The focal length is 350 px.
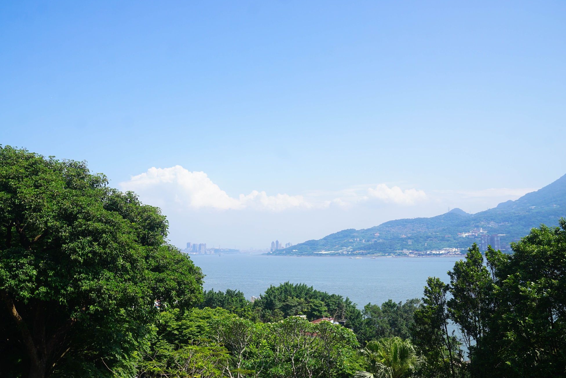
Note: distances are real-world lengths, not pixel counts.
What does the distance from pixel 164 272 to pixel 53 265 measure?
440 centimetres

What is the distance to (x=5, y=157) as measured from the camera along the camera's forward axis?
32.8 ft

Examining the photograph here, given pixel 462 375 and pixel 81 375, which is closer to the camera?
pixel 81 375

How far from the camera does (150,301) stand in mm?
11272

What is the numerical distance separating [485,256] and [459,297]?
174 cm

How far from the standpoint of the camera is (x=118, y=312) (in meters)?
9.51

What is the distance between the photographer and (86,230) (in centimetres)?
872

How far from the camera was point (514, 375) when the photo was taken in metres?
8.76

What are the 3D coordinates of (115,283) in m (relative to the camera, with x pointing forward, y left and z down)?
(8.98, 4.33, 2.45)

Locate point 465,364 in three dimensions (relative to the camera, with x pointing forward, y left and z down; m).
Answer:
(12.03, -6.22, 5.99)

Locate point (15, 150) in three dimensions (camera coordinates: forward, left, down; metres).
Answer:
(10.44, 8.05, -1.16)

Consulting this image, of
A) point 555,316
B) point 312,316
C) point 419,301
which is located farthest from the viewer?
point 419,301

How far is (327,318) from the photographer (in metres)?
35.5

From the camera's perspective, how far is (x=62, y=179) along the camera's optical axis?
34.4 ft

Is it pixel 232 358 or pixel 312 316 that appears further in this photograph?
pixel 312 316

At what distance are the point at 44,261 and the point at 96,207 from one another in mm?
1782

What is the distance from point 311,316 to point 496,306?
29138 millimetres

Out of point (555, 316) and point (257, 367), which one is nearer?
point (555, 316)

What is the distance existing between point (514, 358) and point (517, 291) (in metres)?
1.79

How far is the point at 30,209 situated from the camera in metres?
8.38

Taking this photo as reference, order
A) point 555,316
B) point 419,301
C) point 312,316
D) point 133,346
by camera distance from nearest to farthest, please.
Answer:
1. point 555,316
2. point 133,346
3. point 312,316
4. point 419,301

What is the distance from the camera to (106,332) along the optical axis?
9885 mm

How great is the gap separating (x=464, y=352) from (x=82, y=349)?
13076mm
